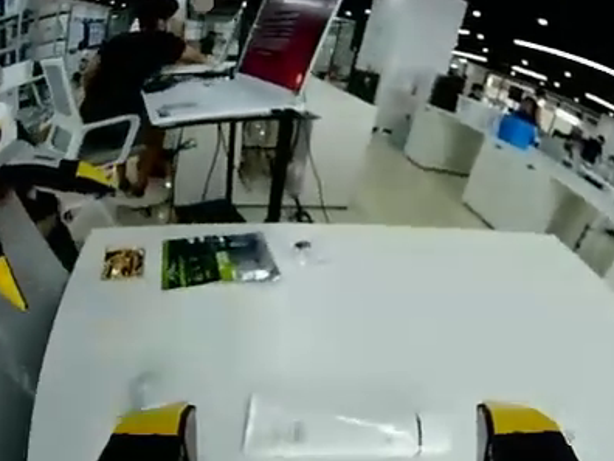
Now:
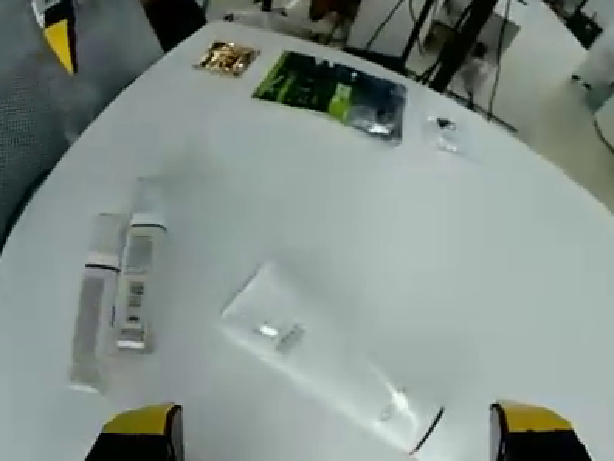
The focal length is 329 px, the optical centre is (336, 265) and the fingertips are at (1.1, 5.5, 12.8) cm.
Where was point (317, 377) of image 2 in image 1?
[331, 446]
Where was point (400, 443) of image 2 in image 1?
[407, 451]
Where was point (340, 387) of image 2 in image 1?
[348, 443]
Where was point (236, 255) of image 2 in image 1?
[226, 401]
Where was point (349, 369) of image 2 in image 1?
[347, 430]
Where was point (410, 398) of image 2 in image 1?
[394, 423]
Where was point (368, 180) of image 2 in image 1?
[279, 312]
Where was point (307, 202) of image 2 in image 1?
[249, 347]
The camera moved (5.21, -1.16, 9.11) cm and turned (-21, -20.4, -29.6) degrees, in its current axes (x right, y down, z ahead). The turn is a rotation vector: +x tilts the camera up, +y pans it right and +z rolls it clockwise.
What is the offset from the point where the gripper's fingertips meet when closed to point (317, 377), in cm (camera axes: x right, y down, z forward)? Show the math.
Same point in image 1: (331, 446)
Lens distortion: too large to triangulate
Depth by eye: about 21.4 cm
Right of the camera: about -1.3 cm
Down from the camera: about 7.6 cm
Offset = (right, down, depth) - fingertips = (-1.3, 7.6, 21.4) - (1.1, 5.5, 12.8) = (-2.4, 2.1, 8.6) cm
Is that point where the fingertips would close? no
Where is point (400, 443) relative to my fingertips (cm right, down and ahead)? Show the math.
Same point in image 1: (407, 451)
Lens distortion: too large to triangulate
Depth by eye: about 20.9 cm
Right of the camera: about 4.6 cm
Down from the camera: about 12.8 cm
Offset = (right, down, depth) - fingertips = (4.6, 12.8, 20.9) - (1.1, 5.5, 12.8) = (3.5, 7.3, 8.1) cm
Is that point where the fingertips would close? no
